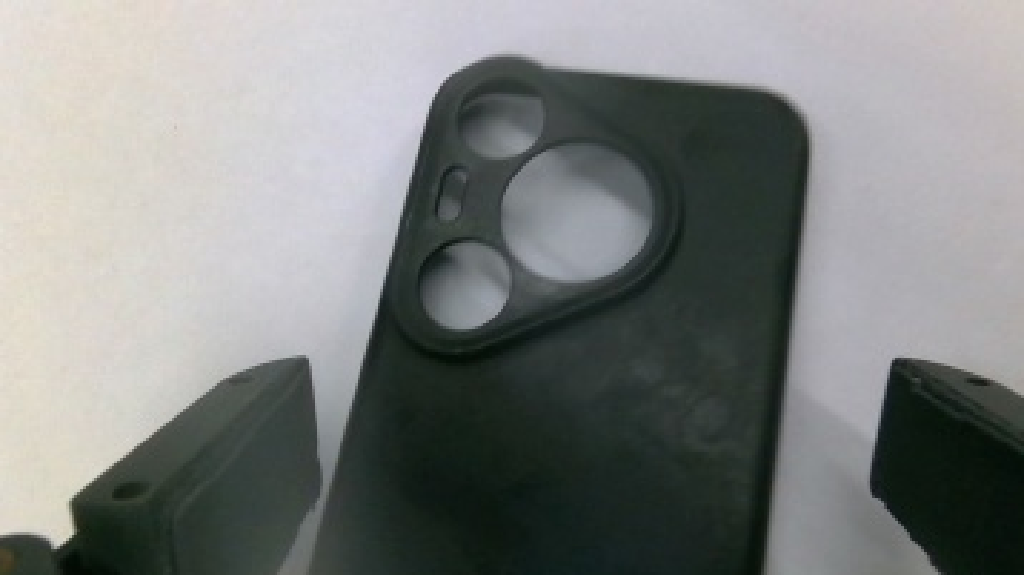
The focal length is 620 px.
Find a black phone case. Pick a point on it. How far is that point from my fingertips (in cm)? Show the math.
Where the fingertips would meet: at (585, 378), depth ≈ 11.2 cm
Black phone case: at (539, 550), depth ≈ 10.6 cm
Forward = object depth − fingertip depth = 10.6 − 11.2 = -0.6 cm
Right of the fingertips ≈ -0.8 cm
Down from the fingertips ≈ 2.9 cm
Total distance = √(forward² + right² + down²) = √((-0.6)² + (-0.8)² + 2.9²) = 3.1 cm
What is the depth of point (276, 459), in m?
0.082
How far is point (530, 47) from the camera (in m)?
0.143
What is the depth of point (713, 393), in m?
0.110
